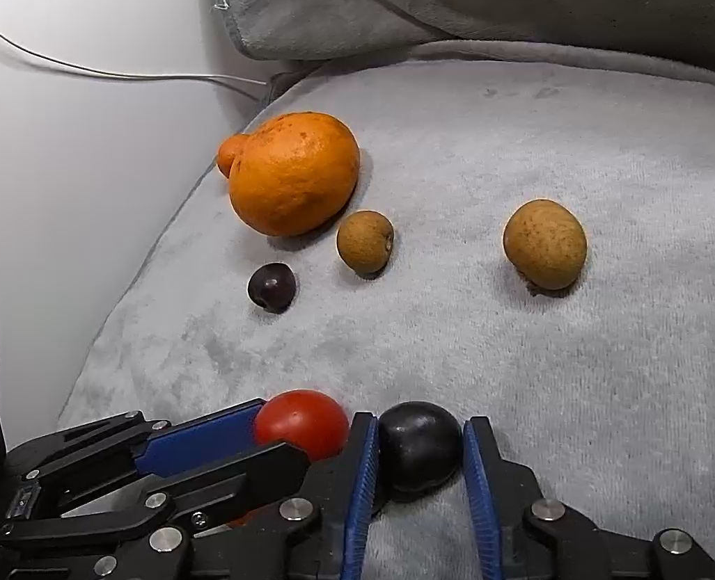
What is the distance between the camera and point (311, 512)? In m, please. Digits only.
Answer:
0.075
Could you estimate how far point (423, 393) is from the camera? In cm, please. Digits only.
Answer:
13.9
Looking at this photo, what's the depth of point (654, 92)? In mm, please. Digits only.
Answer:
149
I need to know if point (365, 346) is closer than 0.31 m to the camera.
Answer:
Yep.
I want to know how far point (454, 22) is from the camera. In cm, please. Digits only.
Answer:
23.9
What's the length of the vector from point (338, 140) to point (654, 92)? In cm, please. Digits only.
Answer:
15.7
